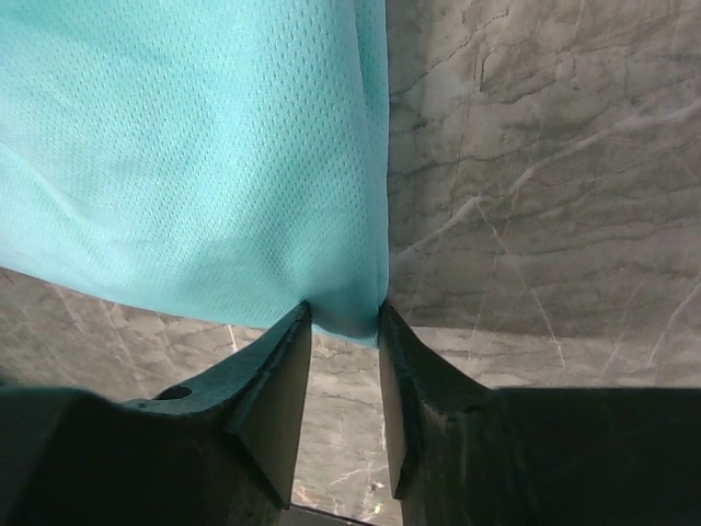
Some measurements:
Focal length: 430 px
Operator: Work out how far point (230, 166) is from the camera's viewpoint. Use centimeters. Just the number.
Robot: 11.3
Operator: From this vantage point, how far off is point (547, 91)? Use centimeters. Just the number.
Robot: 8.8
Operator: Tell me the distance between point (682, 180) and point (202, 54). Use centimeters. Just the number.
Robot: 10.8
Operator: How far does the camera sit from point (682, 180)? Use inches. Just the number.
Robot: 3.6
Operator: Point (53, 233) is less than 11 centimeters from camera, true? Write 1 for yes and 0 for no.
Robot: 0
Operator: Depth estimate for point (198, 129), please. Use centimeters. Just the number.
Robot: 11.1
